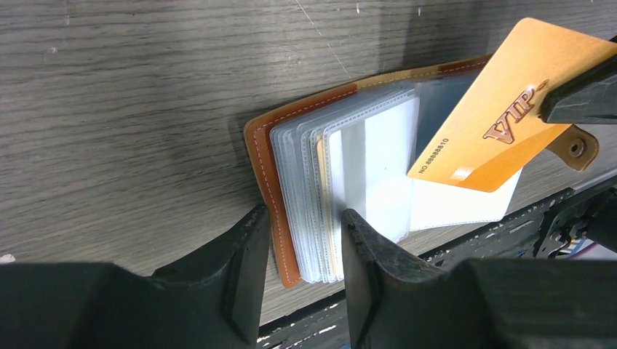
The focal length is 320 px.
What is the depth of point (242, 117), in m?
0.128
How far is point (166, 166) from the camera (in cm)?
12.3
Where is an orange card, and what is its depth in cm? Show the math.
Position in the image: (493, 134)
Edge pixels: (460, 186), (574, 31)
Span in pixels = √((574 − 460)² + (186 − 31)²) = 192 px
True span ≈ 8.2 cm
Distance = focal length × true span ÷ span in pixels = 320 × 8.2 ÷ 192 = 13.7 cm
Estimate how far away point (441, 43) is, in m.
0.159
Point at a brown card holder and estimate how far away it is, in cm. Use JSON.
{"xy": [257, 129], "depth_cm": 12.9}
